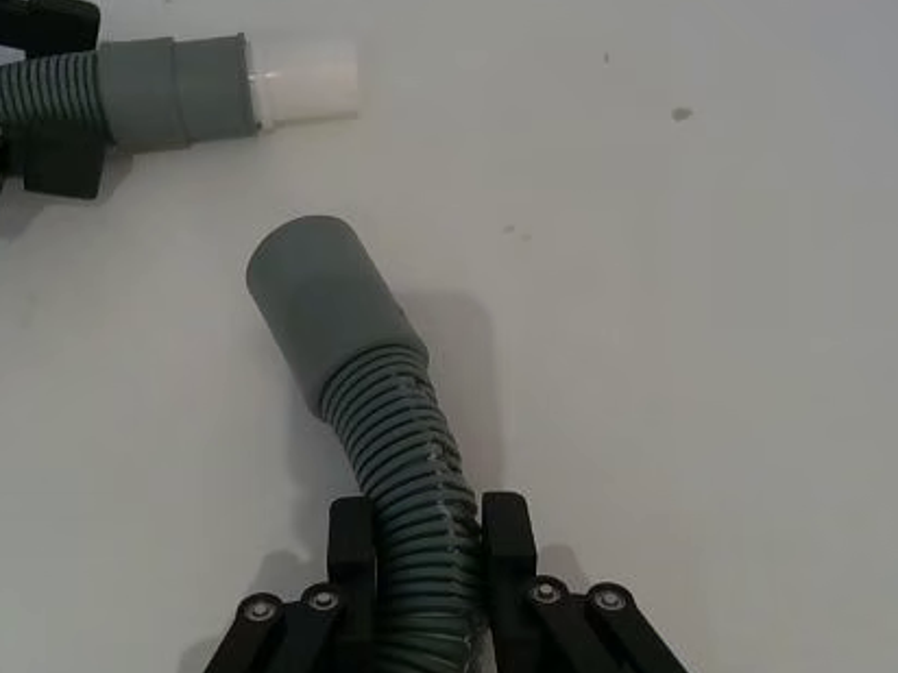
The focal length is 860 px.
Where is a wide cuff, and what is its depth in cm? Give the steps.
Location: (319, 292)
Opposite edges: (275, 340), (381, 274)
Apparent size = √((381 − 275)² + (340 − 274)²) = 125 px
Physical size ≈ 2.6 cm
Distance from the camera = focal length × physical size / apparent size = 860 × 2.6 / 125 = 17.9 cm
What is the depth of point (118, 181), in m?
0.210
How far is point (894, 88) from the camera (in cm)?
20.8
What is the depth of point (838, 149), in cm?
20.1
